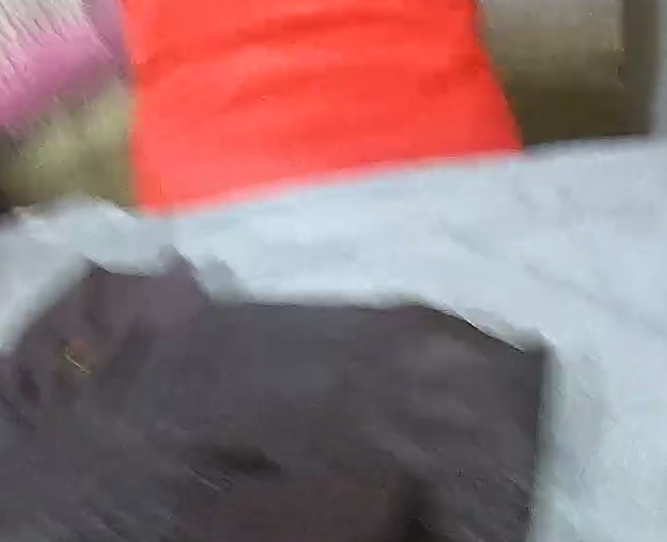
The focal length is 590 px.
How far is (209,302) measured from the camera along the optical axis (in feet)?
1.179

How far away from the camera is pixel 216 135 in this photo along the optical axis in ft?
2.065

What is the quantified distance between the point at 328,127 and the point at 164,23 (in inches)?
10.84

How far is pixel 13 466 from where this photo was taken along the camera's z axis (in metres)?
0.282

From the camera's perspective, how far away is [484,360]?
0.263m

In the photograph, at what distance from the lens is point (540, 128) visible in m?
0.806

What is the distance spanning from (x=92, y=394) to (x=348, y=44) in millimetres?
449

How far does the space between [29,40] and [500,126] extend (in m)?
0.660

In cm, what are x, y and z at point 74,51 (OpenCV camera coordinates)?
(-36.6, -33.9, 76.0)

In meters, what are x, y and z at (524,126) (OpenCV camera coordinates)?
(0.271, -0.219, 0.807)

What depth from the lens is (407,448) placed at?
0.761 feet

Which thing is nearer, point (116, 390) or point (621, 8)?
point (116, 390)

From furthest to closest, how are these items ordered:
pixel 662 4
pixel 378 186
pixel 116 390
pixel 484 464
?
pixel 662 4
pixel 378 186
pixel 116 390
pixel 484 464

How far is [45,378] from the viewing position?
343 mm

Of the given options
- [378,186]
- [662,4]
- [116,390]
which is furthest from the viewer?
[662,4]

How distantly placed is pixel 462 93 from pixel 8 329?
0.467m

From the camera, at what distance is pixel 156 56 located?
2.235 feet

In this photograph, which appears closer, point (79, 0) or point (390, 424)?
point (390, 424)

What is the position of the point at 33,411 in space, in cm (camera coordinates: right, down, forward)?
(-18.2, 7.7, 31.6)

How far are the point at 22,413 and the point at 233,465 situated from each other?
0.165 metres

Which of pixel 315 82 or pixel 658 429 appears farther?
pixel 315 82

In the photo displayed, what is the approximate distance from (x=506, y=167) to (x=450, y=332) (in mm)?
249

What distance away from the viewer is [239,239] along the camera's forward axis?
486mm
